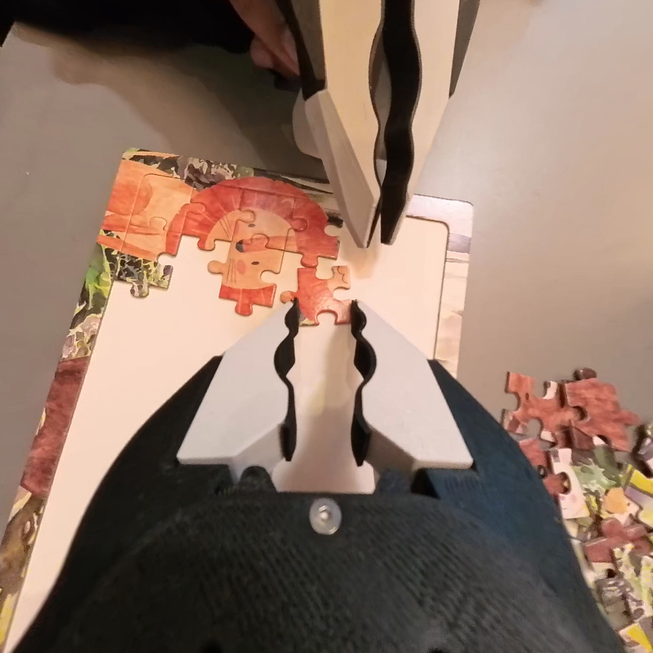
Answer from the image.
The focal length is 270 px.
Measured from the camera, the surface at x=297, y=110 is 13 centimetres away.
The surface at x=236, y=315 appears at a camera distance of 16 centimetres.
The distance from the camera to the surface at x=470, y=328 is 15 centimetres.
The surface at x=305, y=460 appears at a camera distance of 14 centimetres.
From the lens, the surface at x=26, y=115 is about 18 centimetres away.
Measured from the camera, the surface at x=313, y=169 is 17 centimetres away.
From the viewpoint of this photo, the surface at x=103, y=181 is 17 centimetres away.
